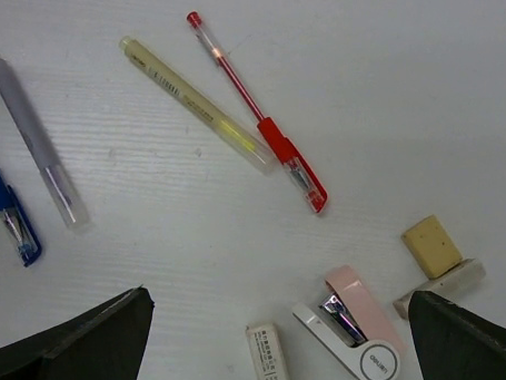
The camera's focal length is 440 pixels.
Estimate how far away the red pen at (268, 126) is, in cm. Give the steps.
Physical span ≈ 14.6 cm
Endpoints: (192, 13), (323, 206)
Span in the image = √((323 − 192)² + (206 − 13)²) = 233 px
Distance = focal length × physical span / span in the image = 440 × 14.6 / 233 = 27.6 cm
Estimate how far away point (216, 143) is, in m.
0.269
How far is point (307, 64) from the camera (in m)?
0.278
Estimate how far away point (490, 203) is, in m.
0.275
